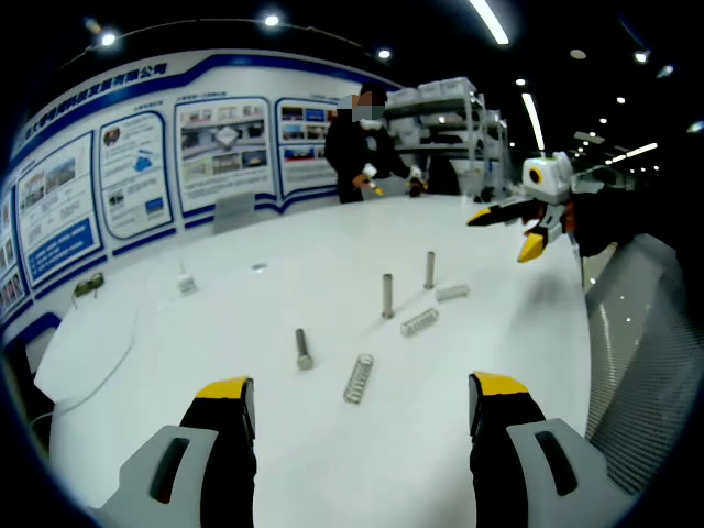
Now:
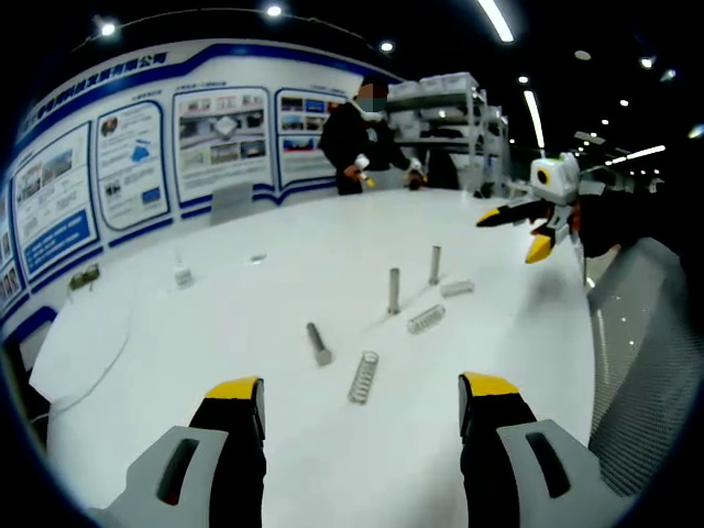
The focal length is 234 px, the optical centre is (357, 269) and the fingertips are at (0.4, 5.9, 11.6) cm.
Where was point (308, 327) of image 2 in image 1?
[297, 332]
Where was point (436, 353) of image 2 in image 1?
[432, 355]
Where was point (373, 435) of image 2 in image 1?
[367, 434]
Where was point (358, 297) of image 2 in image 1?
[353, 303]
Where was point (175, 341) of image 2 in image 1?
[177, 346]
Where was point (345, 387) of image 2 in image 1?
[340, 388]
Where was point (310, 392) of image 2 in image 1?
[305, 393]
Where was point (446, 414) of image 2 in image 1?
[448, 415]
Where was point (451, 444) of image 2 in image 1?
[454, 445]
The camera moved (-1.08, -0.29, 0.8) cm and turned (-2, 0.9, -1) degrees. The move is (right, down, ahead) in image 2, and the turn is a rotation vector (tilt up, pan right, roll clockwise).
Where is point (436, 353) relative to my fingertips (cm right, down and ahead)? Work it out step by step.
Match in image 1: (432, 355)
Lens distortion: too large to triangulate
Depth by eye ≈ 21.7 cm
Right of the camera ≈ 8.0 cm
Down from the camera ≈ 8.5 cm
From the fingertips = (right, down, depth) - fingertips = (8.0, 8.5, 21.7) - (0.4, 5.9, 11.6) = (7.6, 2.6, 10.1) cm
Between the fingers? no
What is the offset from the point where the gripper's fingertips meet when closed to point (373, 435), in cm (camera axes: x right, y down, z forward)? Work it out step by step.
Match in image 1: (367, 434)
Lens distortion: too large to triangulate
Depth by eye ≈ 14.3 cm
Right of the camera ≈ 1.2 cm
Down from the camera ≈ 12.3 cm
From the fingertips = (right, down, depth) - fingertips = (1.2, 12.3, 14.3) - (0.4, 5.9, 11.6) = (0.8, 6.4, 2.7) cm
Between the fingers? no
